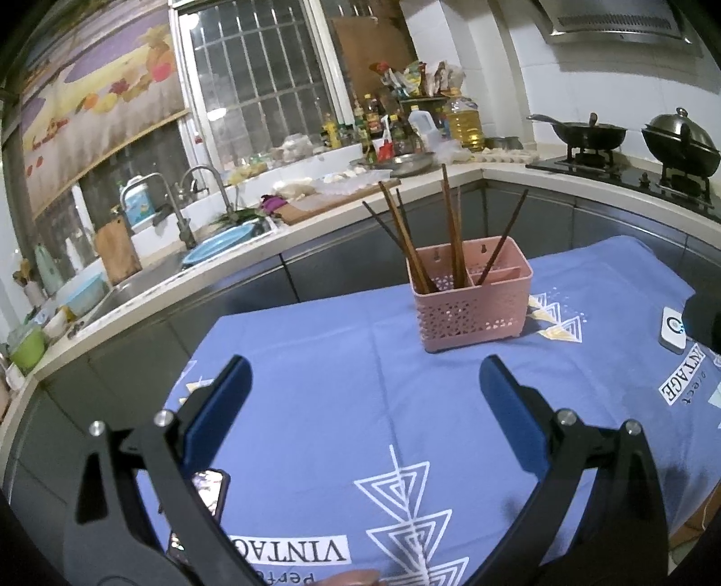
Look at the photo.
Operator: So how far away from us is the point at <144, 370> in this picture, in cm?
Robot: Approximately 61.4 centimeters.
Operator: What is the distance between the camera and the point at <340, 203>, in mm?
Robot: Approximately 777 millimeters.
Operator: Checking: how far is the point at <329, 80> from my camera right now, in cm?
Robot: Approximately 107.9 centimeters.
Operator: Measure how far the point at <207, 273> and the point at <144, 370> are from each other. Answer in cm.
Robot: Approximately 39.2 centimeters.
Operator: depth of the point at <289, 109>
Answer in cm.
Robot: Approximately 118.2 centimeters.
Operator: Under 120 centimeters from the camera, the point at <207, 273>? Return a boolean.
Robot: True
